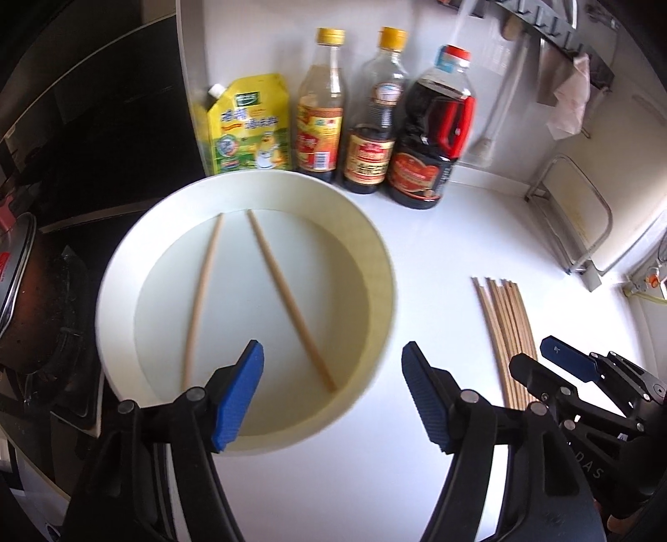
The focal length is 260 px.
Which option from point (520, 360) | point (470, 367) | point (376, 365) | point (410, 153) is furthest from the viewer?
point (410, 153)

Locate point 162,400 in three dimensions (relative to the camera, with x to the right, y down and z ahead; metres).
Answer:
(-0.161, 0.114, 0.183)

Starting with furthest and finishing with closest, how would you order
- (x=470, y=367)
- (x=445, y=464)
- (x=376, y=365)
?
(x=470, y=367), (x=445, y=464), (x=376, y=365)

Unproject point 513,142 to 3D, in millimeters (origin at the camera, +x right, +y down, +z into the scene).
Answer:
(358, -271, 357)

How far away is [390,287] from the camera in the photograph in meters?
0.21

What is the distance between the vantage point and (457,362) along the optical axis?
0.26 metres

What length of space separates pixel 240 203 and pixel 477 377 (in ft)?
1.18

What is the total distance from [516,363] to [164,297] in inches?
12.83

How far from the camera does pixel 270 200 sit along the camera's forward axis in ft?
0.99

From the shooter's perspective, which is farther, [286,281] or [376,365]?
[286,281]

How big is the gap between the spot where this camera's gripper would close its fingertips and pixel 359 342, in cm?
11.2

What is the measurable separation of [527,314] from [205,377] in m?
0.42

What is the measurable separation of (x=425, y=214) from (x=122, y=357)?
44.1 centimetres

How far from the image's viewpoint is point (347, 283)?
0.884 feet

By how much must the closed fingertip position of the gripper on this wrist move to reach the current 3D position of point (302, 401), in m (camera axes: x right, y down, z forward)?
(-0.026, 0.070, 0.072)

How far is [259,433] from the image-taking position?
18.2 cm

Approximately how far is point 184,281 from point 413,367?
25.3 cm

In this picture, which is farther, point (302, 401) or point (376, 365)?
point (302, 401)

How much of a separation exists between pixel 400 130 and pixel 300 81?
0.16 metres

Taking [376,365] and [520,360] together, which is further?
[376,365]

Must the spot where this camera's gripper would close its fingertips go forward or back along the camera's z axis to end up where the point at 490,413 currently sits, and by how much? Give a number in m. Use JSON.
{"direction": "back", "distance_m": 0.070}

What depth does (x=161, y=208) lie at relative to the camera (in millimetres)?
240

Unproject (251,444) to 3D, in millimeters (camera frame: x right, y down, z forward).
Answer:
(-58, 117, 147)

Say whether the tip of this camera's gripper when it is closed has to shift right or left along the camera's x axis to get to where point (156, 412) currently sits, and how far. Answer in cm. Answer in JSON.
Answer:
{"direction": "left", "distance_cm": 6.3}

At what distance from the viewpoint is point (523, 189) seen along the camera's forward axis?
17.53 inches

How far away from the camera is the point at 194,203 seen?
27.1 centimetres

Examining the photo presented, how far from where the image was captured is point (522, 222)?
1.356ft
